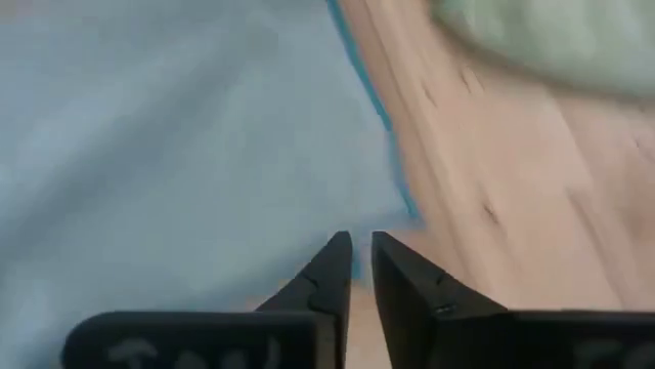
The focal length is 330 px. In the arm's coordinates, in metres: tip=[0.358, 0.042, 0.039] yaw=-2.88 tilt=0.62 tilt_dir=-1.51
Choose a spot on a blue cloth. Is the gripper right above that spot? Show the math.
Blue cloth: at (197, 144)
Spot straight below the gripper: (334, 251)
Gap right in the picture ≈ -0.070 m
Gap up in the picture ≈ 0.053 m
Picture right, in the arm's axes = (cos(yaw), sin(yaw)) = (cos(-2.88), sin(-2.88)) = (-0.966, -0.259)
Picture up, in the arm's axes = (-sin(yaw), cos(yaw)) = (0.259, -0.966)
Move = gap right × picture right + gap up × picture up = -0.070 × (-0.966, -0.259) + 0.053 × (0.259, -0.966) = (0.081, -0.033) m
Target = tip + move = (0.358, 0.042) + (0.081, -0.033) = (0.439, 0.009) m
Distance to move = √(0.081² + (-0.033)²) = 0.087 m
Lined up (within 0.02 m)? 0.087 ≥ 0.02, so no
